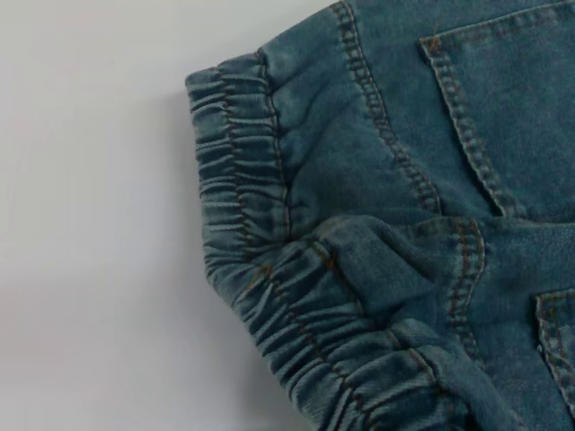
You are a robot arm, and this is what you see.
The actual distance between the spot at (411, 54) and the spot at (503, 309) is close to 13.7 centimetres.
The spot at (570, 262) appears at a camera distance of 24.8 centimetres.
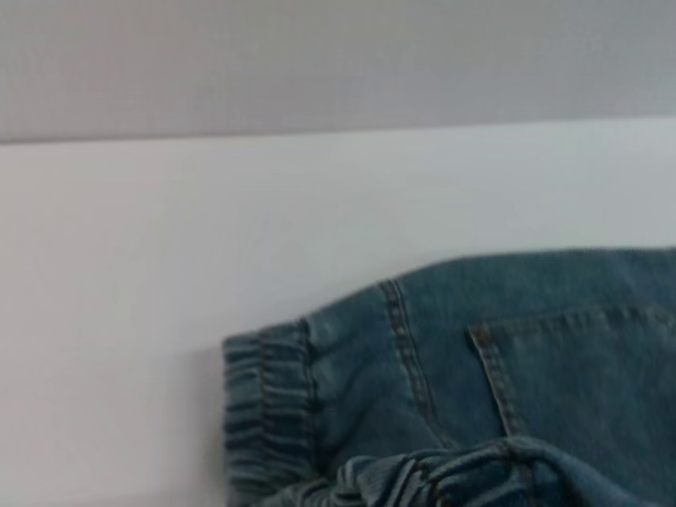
The actual distance between the spot at (249, 389) and the spot at (266, 114) is close to 19.8 centimetres.
The spot at (367, 365) appears at a camera distance of 29.8 centimetres.
